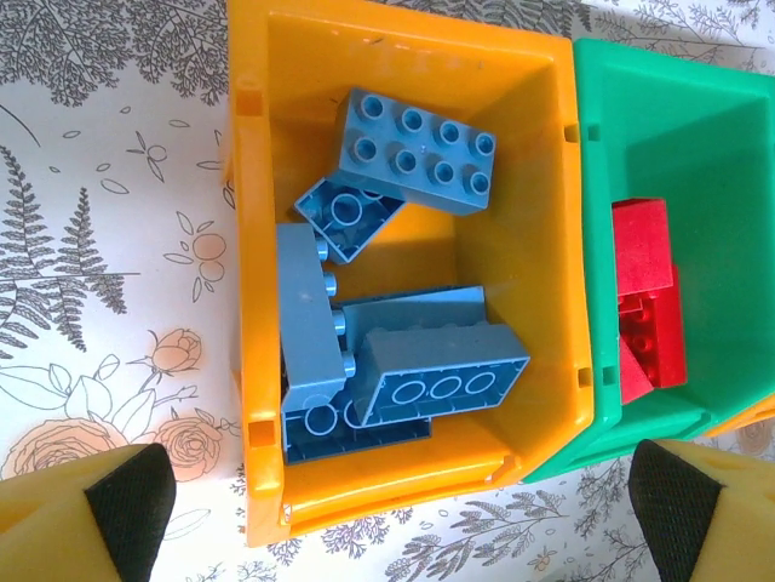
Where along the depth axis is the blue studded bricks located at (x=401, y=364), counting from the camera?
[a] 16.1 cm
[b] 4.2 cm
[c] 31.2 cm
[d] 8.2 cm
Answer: a
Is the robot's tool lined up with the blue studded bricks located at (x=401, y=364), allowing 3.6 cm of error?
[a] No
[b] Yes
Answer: b
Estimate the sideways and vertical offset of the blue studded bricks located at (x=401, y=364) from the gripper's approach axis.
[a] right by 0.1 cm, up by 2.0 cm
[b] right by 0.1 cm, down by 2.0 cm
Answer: b
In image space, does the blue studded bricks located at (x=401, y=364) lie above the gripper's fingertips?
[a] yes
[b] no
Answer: a
